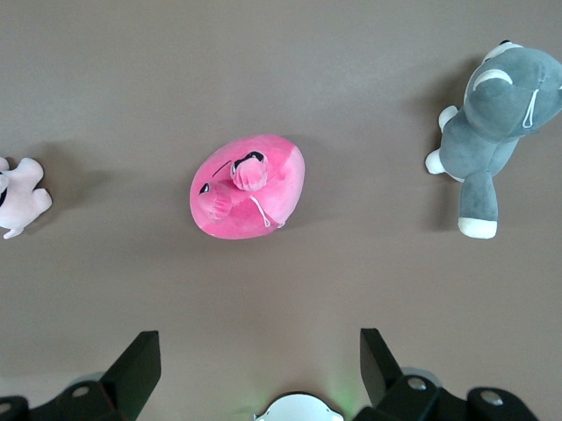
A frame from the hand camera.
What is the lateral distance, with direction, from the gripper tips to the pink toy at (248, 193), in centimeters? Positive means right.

-3.1

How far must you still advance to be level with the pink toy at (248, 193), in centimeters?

28.9

